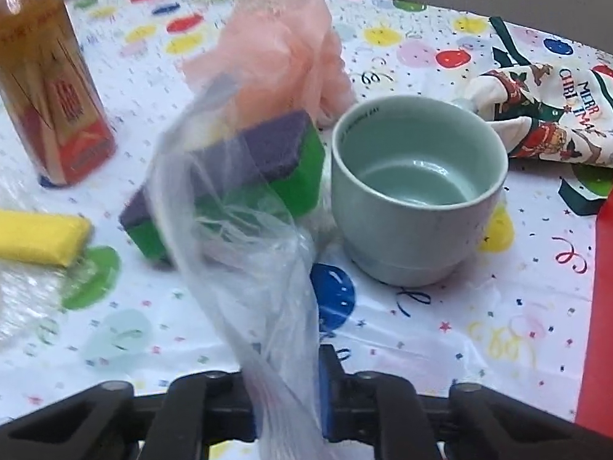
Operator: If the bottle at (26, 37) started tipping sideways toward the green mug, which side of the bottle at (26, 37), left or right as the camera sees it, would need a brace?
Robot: Right
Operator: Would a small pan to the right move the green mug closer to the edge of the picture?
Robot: No
